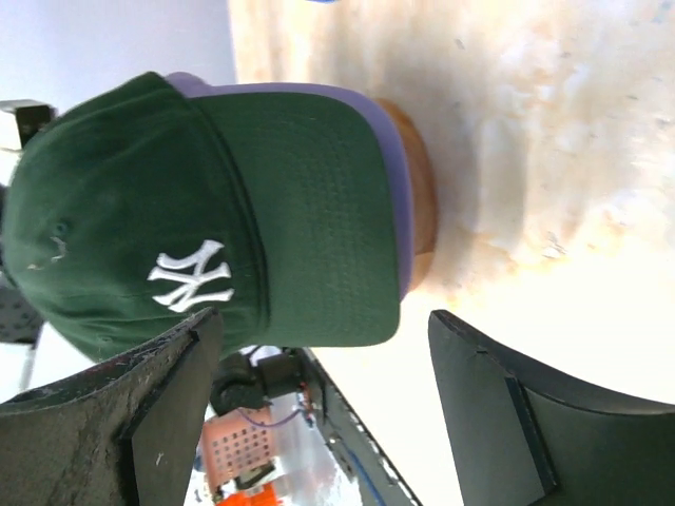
[request] Can you tell me if the lavender cap near (392, 179) is right or left of the white logo near (191, 287) in this shot?
[reply] right
[request] Would the fingertips undershoot the level of the white logo near (191, 287) were the gripper moved 7 cm forward along its axis? Yes or no?
[reply] No.
[request] If the gripper moves 10 cm forward, will its fingertips undershoot the lavender cap near (392, 179)? Yes or no?
[reply] No.
[request] To reach the lavender cap near (392, 179), which vertical direction in the picture must the white logo near (191, 287) travel?
[reply] up
